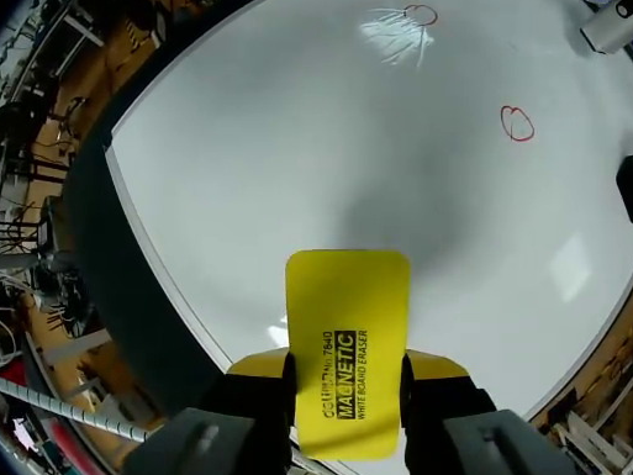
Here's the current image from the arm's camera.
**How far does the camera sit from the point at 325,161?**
About 197mm from the camera.

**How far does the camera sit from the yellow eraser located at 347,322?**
About 91mm from the camera.

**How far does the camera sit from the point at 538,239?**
About 167mm from the camera.

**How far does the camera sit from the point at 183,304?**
About 218mm from the camera.

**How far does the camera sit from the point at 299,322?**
About 94mm from the camera.

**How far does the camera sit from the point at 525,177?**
About 169mm from the camera.

